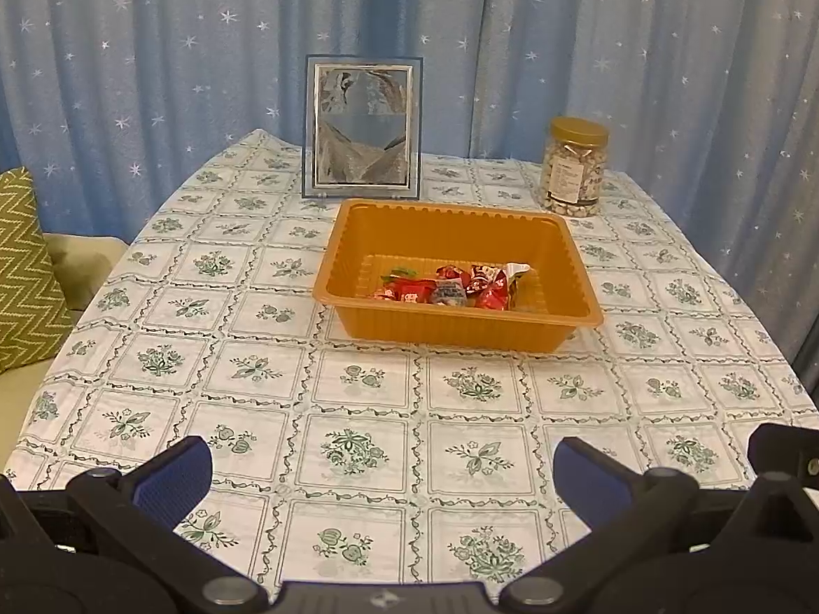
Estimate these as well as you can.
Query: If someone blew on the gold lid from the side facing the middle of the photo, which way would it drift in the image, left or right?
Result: Right.
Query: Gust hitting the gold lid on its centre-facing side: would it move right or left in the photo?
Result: Right.
